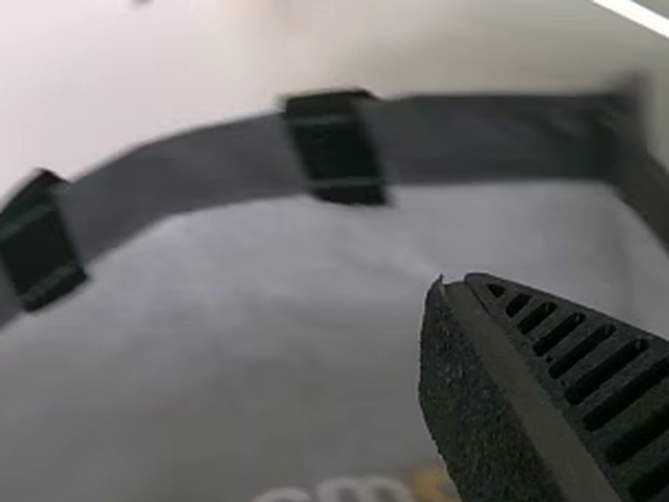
Pixel x=82, y=256 — depth? Measure in centimetres. -> Approx. 29.0 cm.
How far do you reckon pixel x=12, y=1 is from pixel x=82, y=256? Measure in centimetres. -> Approx. 15.7 cm.
Is pixel x=122, y=142 in excess of 80 cm from the lens? Return a boolean. -> False
Give me the range from the camera to pixel x=89, y=142. Measure in centimetres. -> Approx. 44.0 cm.
